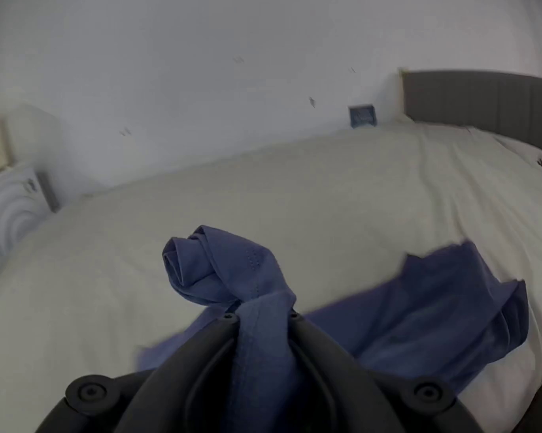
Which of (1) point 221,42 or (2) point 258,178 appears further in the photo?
(1) point 221,42

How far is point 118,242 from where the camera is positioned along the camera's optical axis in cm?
44.3

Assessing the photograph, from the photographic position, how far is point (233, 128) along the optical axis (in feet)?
3.465

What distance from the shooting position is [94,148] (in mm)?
922

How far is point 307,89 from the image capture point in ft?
3.425

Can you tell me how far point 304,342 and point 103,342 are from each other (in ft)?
1.000

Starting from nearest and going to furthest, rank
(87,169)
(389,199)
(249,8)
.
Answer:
(389,199) < (249,8) < (87,169)

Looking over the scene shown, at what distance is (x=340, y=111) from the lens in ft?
3.702

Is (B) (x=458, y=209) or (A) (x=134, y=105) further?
(A) (x=134, y=105)

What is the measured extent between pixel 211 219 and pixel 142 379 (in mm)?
435

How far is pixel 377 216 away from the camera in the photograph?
0.387 m

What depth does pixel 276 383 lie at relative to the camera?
0.223 feet

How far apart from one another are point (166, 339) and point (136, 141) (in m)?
1.073

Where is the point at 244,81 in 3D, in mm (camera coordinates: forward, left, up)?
(964, 122, 663)

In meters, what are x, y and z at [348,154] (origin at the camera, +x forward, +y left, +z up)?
(0.734, -0.273, 0.213)

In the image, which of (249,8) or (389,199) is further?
(249,8)

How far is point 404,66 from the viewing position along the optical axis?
106.4 cm

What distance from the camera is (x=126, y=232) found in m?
0.482

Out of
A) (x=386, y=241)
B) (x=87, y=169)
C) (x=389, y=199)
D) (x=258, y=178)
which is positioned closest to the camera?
(x=386, y=241)

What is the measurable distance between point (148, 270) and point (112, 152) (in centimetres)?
97.5

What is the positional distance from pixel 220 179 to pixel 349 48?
1.046 meters

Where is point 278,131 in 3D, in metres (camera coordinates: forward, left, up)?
(1.113, -0.040, 0.441)

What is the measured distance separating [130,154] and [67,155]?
428mm
